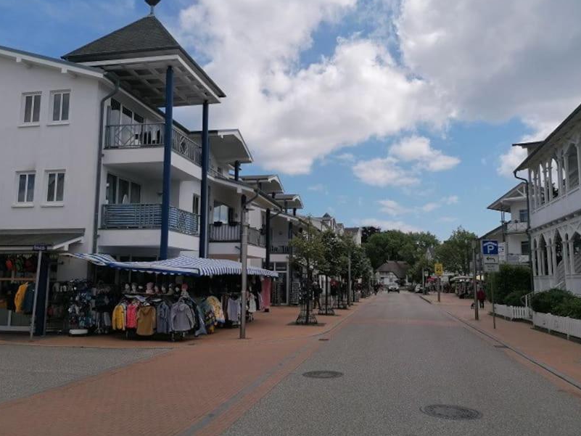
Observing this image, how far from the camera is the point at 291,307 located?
36391 millimetres

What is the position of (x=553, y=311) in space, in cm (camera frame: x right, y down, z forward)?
(950, 339, 1947)

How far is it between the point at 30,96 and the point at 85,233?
576 centimetres

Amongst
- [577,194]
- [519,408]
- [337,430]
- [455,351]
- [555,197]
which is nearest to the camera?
[337,430]

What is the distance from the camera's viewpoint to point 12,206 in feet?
62.2

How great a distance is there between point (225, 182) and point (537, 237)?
1566 cm

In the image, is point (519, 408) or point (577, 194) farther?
point (577, 194)

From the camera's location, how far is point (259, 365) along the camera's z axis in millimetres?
11663

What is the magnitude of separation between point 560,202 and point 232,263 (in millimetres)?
13922

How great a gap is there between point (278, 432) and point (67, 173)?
1524 centimetres

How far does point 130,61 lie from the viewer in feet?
63.8

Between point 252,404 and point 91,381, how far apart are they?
3.65 m

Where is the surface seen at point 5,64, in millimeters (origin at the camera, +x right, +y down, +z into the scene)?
(-10595, -5714, 19924)

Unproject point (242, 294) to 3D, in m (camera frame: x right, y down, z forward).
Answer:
(-1.48, 2.35, 16.56)

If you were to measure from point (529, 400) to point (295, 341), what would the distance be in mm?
8863

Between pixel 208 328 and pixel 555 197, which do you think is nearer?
pixel 208 328

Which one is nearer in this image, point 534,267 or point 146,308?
point 146,308

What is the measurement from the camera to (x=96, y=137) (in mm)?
18927

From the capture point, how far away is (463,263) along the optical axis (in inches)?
2764

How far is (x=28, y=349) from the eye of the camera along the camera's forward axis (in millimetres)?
14131

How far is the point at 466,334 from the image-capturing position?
1903 centimetres

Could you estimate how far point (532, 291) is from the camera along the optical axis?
86.0 feet

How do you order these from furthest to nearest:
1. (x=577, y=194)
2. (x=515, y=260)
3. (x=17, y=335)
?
(x=515, y=260) → (x=577, y=194) → (x=17, y=335)
